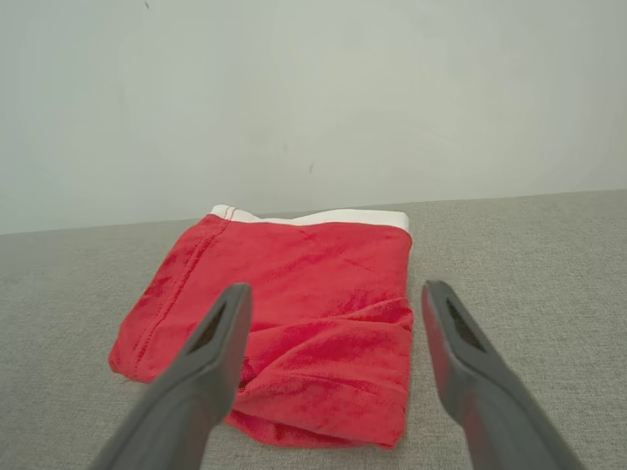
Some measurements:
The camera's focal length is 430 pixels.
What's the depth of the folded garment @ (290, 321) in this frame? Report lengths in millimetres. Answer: 227 millimetres.
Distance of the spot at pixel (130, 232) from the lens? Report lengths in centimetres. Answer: 50.1 centimetres from the camera.
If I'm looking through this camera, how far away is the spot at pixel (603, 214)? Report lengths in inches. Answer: It's about 14.3 inches away.
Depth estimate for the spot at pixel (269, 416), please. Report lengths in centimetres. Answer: Depth: 19.4 centimetres.
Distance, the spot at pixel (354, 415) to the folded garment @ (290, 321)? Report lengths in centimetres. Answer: It comes to 6.4 centimetres.
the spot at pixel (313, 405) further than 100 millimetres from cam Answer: Yes
